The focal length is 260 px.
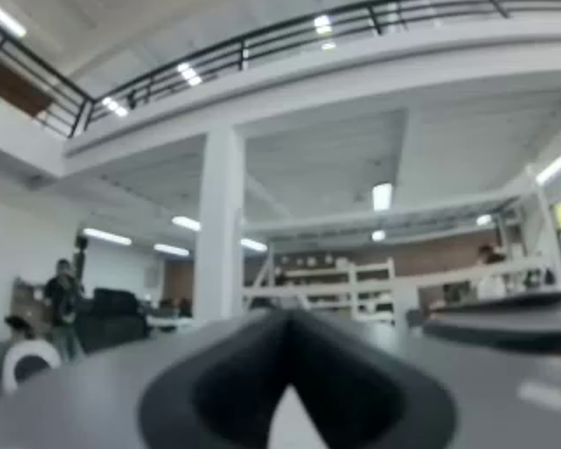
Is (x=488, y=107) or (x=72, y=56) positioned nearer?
(x=488, y=107)

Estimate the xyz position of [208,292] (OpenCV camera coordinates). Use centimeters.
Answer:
(-43.3, 42.2, 158.4)

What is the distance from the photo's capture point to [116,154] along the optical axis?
2236 mm

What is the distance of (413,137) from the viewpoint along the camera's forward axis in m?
2.115

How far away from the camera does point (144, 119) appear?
2.077 m

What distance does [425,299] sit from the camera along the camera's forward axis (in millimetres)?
5635

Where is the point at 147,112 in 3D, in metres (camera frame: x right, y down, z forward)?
(-1.209, -0.975, 2.074)

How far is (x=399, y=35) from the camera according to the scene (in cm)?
143.2

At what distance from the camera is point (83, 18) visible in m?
3.399

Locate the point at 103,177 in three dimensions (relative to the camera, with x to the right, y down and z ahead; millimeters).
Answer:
(-2373, -564, 3109)

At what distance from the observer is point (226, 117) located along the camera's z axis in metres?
1.855

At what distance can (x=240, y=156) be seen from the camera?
1.936 meters

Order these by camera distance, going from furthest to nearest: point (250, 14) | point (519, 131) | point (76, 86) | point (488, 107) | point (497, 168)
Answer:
point (250, 14) → point (497, 168) → point (76, 86) → point (519, 131) → point (488, 107)

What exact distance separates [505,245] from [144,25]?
16.834ft

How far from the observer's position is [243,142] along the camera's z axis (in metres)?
2.011

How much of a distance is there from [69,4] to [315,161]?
5.456 metres

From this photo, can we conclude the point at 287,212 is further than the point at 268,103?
Yes

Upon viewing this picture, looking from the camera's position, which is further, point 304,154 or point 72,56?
point 72,56

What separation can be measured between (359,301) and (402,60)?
512.4cm

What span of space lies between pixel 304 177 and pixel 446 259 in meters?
4.612

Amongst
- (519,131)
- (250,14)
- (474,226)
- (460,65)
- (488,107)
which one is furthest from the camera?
(474,226)

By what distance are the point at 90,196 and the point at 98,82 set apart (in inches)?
119.19

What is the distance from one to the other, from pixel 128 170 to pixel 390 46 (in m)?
3.077
